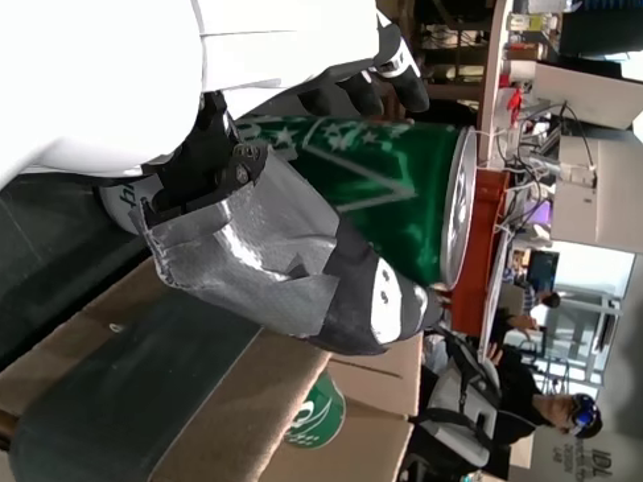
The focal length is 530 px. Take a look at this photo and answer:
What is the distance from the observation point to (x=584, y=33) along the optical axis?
1.98 m

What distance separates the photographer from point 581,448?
498.0 centimetres

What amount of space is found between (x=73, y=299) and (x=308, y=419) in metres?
0.15

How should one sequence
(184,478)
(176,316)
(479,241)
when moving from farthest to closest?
(479,241) > (176,316) > (184,478)

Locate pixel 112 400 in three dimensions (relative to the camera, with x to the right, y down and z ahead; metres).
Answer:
(-0.060, 0.046, 0.150)

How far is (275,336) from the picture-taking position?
0.569ft

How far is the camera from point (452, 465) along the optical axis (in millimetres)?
1655

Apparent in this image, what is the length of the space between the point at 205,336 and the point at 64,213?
6.5cm

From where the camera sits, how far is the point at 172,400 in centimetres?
15.0

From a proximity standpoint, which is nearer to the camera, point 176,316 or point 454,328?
point 176,316

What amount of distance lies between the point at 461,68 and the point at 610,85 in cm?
167.4

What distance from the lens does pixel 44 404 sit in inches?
5.86

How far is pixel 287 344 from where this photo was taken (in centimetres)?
17.1

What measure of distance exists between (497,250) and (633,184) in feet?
1.64

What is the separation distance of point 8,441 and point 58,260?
5.8cm

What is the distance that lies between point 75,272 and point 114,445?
2.84 inches

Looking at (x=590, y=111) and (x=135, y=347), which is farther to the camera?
(x=590, y=111)

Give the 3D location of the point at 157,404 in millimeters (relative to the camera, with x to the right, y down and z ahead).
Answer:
(-46, 46, 149)

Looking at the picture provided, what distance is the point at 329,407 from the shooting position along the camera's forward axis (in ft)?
0.99

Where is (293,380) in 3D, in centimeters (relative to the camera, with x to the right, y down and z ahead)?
(-0.8, 4.2, 15.8)

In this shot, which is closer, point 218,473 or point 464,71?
point 218,473

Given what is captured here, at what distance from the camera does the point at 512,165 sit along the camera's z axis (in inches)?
57.25

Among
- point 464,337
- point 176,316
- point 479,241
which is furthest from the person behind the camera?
point 464,337
